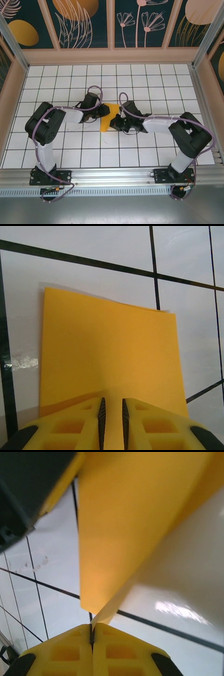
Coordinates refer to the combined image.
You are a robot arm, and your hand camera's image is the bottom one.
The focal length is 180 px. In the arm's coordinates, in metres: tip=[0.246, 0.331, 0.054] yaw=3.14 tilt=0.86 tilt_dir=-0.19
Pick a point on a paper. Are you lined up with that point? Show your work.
Paper: pixel (126, 522)
Where the gripper would land if lowered vertically: (140, 604)
Offset right in the picture ≈ -0.012 m
Offset up in the picture ≈ 0.052 m
Picture right, in the arm's axes = (cos(yaw), sin(yaw)) = (cos(3.14), sin(3.14)) = (-1.000, 0.002)
Picture up, in the arm's axes = (-sin(yaw), cos(yaw)) = (-0.002, -1.000)
Move = offset right × picture right + offset up × picture up = -0.012 × (-1.000, 0.002) + 0.052 × (-0.002, -1.000) = (0.012, -0.052) m
Target = tip + move = (0.246, 0.331) + (0.012, -0.052) = (0.258, 0.279) m
Length of the move = √(0.012² + (-0.052)²) = 0.053 m
Lined up (within 0.02 m)? 0.053 ≥ 0.02, so no
